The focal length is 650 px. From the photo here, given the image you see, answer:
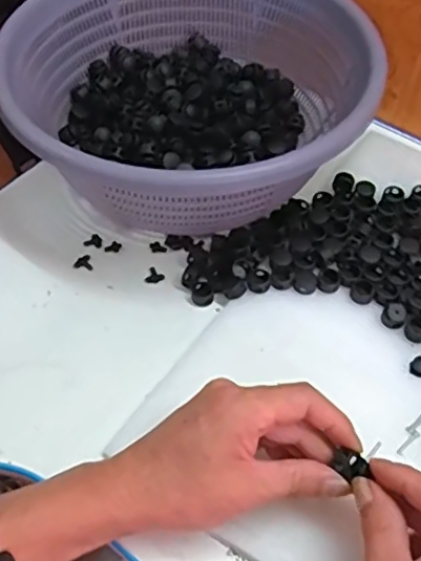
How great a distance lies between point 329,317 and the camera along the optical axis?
0.473 meters

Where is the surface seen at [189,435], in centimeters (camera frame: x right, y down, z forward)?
(-1.1, 8.4, 34.8)

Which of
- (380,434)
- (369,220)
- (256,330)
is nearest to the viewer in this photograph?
(380,434)

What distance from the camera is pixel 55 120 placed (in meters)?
0.569

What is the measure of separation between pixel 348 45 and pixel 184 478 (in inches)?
14.67

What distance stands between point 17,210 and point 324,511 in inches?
13.69

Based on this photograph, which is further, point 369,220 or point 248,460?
point 369,220

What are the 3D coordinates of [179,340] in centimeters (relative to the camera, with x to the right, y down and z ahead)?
(-2.3, 4.3, 46.8)

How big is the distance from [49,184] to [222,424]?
0.309 meters

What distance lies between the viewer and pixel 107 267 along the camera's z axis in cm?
51.4

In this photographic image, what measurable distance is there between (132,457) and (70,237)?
226mm

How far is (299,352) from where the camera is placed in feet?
1.496

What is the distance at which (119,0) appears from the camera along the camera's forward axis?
1.950ft

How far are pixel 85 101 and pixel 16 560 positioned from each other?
0.395 metres

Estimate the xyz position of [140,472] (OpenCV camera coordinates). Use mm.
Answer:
(-38, 105, 349)

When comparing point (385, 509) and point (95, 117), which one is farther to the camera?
point (95, 117)

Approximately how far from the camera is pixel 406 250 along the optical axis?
50.3 centimetres

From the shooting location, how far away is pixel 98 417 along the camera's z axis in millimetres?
431

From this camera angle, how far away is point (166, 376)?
0.447m

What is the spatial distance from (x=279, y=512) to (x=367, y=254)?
0.693 ft

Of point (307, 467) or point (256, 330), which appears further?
point (256, 330)

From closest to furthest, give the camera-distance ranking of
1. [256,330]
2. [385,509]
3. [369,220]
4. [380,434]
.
[385,509] → [380,434] → [256,330] → [369,220]

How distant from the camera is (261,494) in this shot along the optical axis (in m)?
0.352
